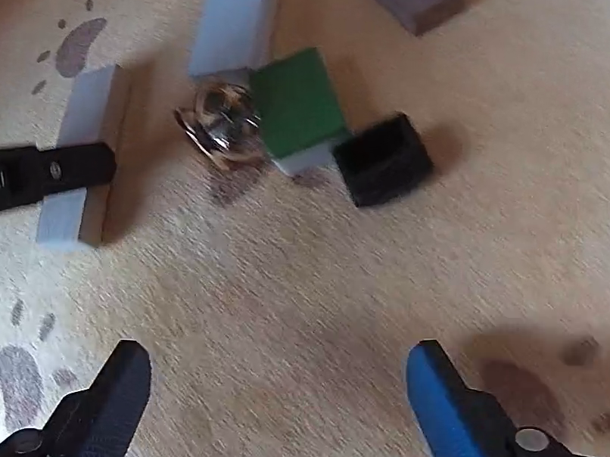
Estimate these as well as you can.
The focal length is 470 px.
Q: If the image were rotated 90 degrees counterclockwise, would the black cap at (382, 159) be below or above the shiny metal ball?
A: above
Q: With x set to the shiny metal ball's center column, would img[:, x:] contain the black cap at (382, 159)'s center?
A: yes
